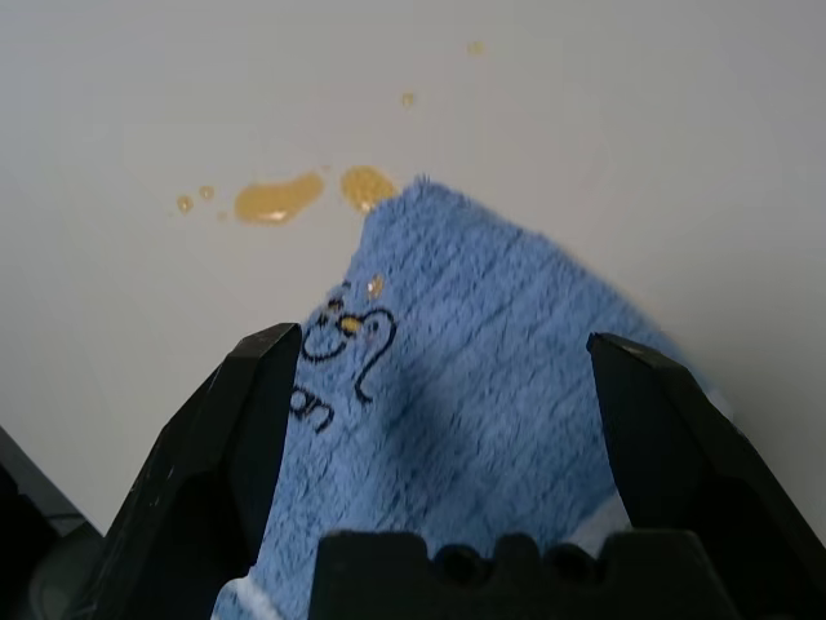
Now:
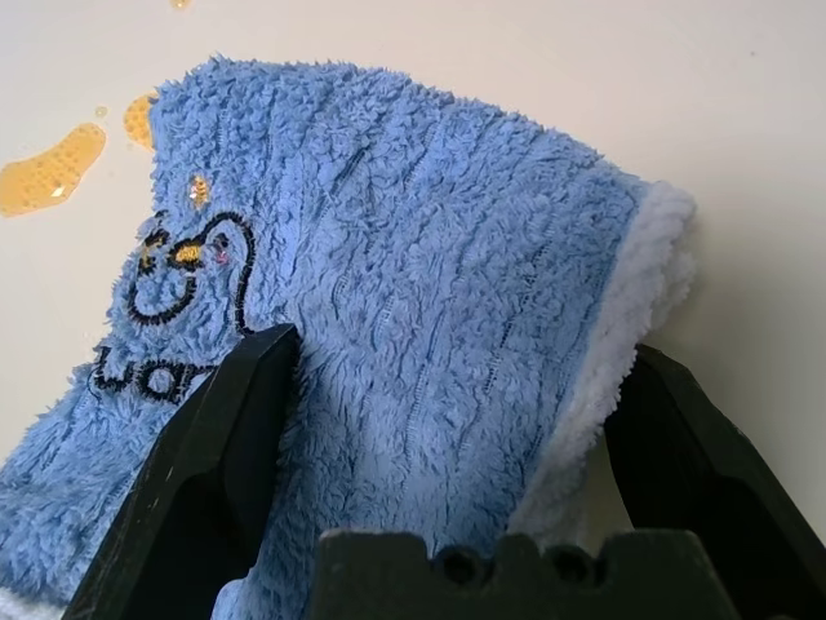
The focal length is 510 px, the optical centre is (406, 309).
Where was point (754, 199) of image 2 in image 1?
[752, 422]
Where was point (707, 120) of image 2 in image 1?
[743, 346]
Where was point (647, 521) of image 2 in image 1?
on the gripper
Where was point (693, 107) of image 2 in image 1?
[736, 331]
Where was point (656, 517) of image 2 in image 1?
on the gripper
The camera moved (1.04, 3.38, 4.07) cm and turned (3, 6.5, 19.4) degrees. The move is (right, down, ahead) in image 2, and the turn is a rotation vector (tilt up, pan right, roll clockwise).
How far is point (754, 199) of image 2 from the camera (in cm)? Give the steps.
In image 1: (752, 422)
Lens distortion: small
With the camera's turn undone = (752, 422) rotated by (-3, -6.5, -19.4) degrees = (697, 336)
Shift in y = 336 - 199 = 137 px
Pixels from centre = 336 - 309 = 27 px
Depth = (focal length * move down - pixels from centre * move ahead) / shift = (510 * 3.38 - 27 * 4.07) / 137 = (1723.8 - 109.89) / 137 = 1613.91 / 137 = 11.8 cm
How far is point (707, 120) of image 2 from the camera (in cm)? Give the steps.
In image 1: (743, 346)
Lens distortion: small
With the camera's turn undone = (743, 346) rotated by (-3, -6.5, -19.4) degrees = (664, 272)
Shift in y = 272 - 120 = 152 px
Pixels from centre = 272 - 309 = -37 px
Depth = (focal length * move down - pixels from centre * move ahead) / shift = (510 * 3.38 - (-37) * 4.07) / 152 = (1723.8 - (-150.59)) / 152 = 1874.39 / 152 = 12.3 cm
